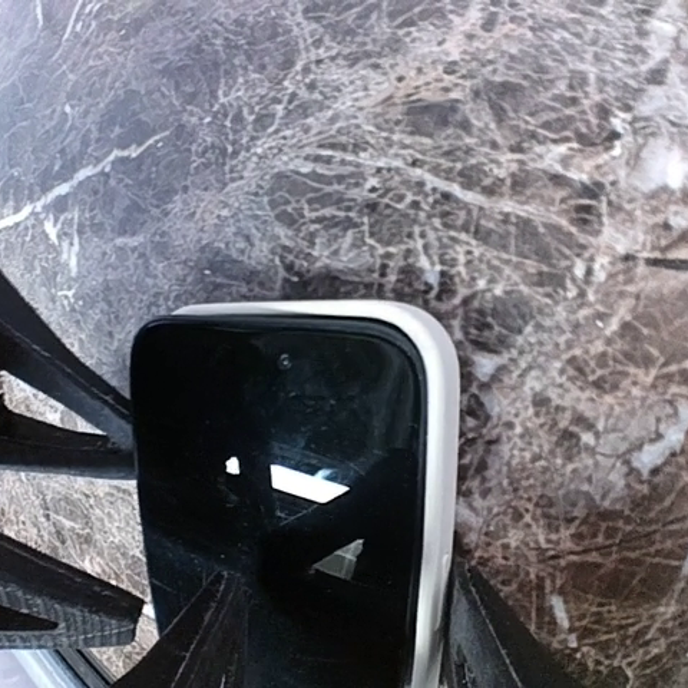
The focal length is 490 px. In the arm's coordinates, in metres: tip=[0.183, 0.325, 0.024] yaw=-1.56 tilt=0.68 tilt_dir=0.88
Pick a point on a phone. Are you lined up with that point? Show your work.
Phone: at (285, 473)
Going straight down, the gripper lands at: (345, 594)
Error right in the picture ≈ -0.010 m
Error up in the picture ≈ 0.027 m
Picture right, in the arm's axes = (cos(yaw), sin(yaw)) = (cos(-1.56), sin(-1.56)) = (0.011, -1.000)
Picture up, in the arm's axes = (-sin(yaw), cos(yaw)) = (1.000, 0.011)
Move = error right · picture right + error up · picture up = -0.010 · (0.011, -1.000) + 0.027 · (1.000, 0.011) = (0.027, 0.010) m
New position = tip + move = (0.183, 0.325) + (0.027, 0.010) = (0.210, 0.335) m
Length of the move = √(0.027² + 0.010²) = 0.029 m
Lined up (within 0.02 m)? 0.029 ≥ 0.02, so no
